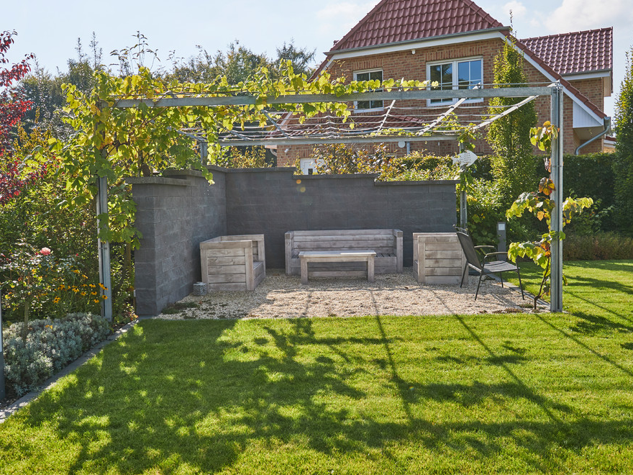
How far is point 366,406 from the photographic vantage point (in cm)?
338

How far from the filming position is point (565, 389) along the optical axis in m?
3.60

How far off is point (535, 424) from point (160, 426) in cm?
221

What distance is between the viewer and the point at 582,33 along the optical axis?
1707 centimetres

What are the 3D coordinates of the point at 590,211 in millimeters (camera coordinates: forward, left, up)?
(12139, -6270, 600)

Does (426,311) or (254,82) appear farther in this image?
(426,311)

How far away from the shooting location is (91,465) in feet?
9.03

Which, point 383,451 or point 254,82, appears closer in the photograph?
point 383,451

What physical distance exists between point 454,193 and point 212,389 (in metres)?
7.21

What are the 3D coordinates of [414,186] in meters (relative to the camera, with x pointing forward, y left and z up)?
(9.95, -1.84, 0.96)

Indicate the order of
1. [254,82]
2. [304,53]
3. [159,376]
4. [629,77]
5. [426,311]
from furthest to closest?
[304,53] → [629,77] → [426,311] → [254,82] → [159,376]

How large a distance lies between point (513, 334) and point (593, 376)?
118 centimetres

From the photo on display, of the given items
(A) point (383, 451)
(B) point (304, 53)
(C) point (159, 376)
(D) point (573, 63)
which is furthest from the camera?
(B) point (304, 53)

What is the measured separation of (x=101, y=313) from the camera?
18.4 feet

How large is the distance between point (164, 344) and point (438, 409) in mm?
2675

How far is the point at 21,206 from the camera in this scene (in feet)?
21.0

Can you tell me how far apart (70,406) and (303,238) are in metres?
6.18

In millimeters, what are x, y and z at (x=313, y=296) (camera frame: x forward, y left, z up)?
(7192, 34, -792)

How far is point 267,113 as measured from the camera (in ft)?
20.4

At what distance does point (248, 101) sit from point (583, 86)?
46.1ft

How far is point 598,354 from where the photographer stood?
14.3ft

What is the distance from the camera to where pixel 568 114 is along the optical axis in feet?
46.9

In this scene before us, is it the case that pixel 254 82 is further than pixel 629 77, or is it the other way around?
pixel 629 77
